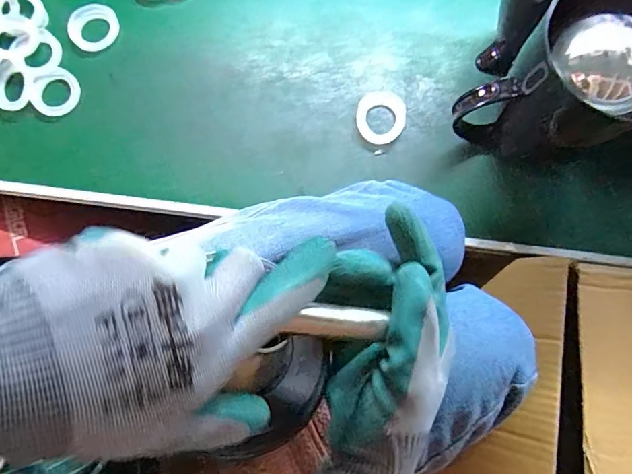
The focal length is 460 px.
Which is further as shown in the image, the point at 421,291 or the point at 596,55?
the point at 596,55

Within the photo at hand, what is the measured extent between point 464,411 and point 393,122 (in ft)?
1.08

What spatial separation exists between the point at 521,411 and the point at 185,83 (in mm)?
518

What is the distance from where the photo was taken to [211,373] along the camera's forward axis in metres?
0.20

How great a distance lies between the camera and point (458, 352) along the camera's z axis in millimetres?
331

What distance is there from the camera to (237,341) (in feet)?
0.66

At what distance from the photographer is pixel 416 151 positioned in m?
0.53

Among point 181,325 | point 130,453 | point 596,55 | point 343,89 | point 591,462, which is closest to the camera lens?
point 181,325

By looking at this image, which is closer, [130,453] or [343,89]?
[130,453]

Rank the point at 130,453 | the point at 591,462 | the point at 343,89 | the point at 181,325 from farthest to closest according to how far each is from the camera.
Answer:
the point at 343,89, the point at 591,462, the point at 130,453, the point at 181,325

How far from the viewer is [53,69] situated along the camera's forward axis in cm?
54.9

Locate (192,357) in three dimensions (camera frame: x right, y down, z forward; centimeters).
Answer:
(-4.9, 4.8, 18.3)

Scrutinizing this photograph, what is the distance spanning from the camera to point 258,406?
0.23m

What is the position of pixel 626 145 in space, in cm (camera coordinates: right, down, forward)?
(31.5, -9.3, 46.4)

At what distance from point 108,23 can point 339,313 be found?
20.22 inches

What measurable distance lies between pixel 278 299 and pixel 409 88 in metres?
0.41

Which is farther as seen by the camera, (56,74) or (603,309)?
(56,74)

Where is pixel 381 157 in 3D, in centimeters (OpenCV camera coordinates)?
(7.5, -9.1, 52.5)

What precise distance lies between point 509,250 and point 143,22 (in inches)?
20.39

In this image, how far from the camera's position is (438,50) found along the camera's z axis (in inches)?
21.68

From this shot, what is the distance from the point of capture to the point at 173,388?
181 mm

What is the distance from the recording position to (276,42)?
0.56m

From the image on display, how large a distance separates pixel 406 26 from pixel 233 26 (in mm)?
213
